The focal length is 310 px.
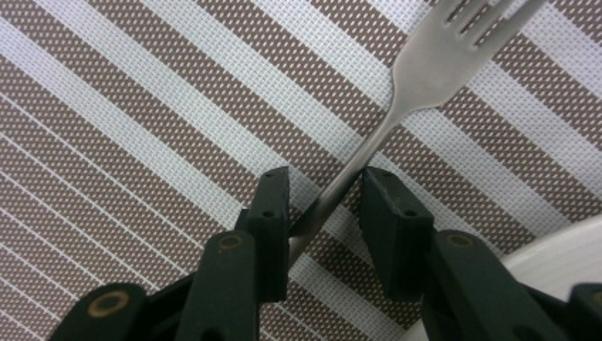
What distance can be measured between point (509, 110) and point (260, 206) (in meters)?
0.089

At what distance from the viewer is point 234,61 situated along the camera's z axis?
0.344 ft

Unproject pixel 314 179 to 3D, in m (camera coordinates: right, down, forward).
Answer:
(0.005, 0.003, 0.109)

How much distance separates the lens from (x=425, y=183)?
0.108m

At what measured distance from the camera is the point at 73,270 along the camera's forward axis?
120 millimetres

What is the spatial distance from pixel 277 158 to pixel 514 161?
8.1 centimetres

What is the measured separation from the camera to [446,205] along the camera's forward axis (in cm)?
10.8

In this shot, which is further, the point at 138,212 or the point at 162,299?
the point at 138,212

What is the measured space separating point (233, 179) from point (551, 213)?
11.2 cm

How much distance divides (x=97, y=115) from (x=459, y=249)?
122 mm

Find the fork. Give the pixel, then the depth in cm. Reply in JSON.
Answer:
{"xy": [418, 78], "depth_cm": 10.2}

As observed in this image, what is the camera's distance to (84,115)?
4.36 inches

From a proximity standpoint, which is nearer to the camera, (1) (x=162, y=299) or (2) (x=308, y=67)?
(1) (x=162, y=299)

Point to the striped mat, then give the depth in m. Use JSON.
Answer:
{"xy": [142, 142], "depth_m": 0.111}

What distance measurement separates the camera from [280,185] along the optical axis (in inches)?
3.34

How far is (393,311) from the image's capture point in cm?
11.6

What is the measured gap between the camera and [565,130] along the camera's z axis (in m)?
0.102

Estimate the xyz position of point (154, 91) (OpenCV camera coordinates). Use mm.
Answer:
(-52, -28, 108)
